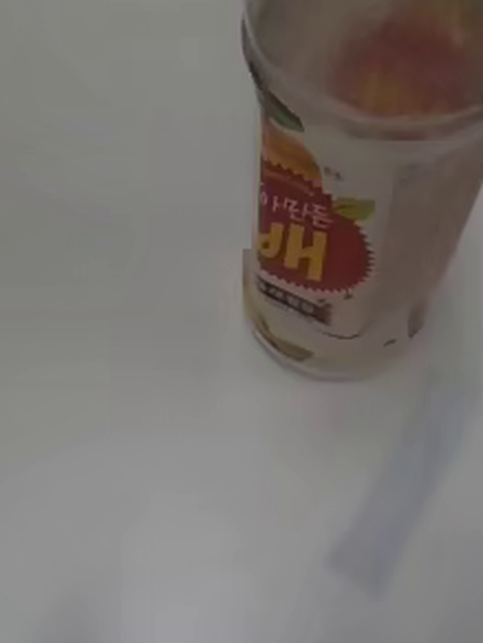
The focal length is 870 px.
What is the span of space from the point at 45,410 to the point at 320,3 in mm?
189

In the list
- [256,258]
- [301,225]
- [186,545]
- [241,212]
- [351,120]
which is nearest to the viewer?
[351,120]

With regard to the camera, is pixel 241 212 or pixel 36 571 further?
pixel 241 212

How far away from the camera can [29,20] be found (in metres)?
0.392

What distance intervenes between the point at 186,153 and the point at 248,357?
96 millimetres

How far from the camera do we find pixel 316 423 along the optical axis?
0.309m

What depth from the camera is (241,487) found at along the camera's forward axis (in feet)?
0.984

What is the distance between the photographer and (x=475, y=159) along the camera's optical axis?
21.0 cm

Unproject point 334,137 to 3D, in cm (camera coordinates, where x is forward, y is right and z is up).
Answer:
(19.4, 2.1, 4.2)

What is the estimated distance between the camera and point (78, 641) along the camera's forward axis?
27.9 centimetres

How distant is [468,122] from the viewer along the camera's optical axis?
0.188 metres

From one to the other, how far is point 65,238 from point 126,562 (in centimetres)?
12.7

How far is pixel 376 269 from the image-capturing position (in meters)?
0.242

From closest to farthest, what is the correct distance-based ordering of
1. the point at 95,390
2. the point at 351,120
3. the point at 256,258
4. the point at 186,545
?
1. the point at 351,120
2. the point at 256,258
3. the point at 186,545
4. the point at 95,390

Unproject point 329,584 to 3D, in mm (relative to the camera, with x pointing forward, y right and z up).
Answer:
(287, 28, -84)

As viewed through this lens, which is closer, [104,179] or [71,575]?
[71,575]

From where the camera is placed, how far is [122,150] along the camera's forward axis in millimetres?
360

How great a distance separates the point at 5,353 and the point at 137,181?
0.292 feet

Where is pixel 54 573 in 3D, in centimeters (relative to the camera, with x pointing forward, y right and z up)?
(28.8, -6.1, -8.2)

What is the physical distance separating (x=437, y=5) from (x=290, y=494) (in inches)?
7.05

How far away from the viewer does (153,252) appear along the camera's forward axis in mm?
339

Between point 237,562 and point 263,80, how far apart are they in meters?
0.164

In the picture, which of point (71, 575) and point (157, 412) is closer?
point (71, 575)
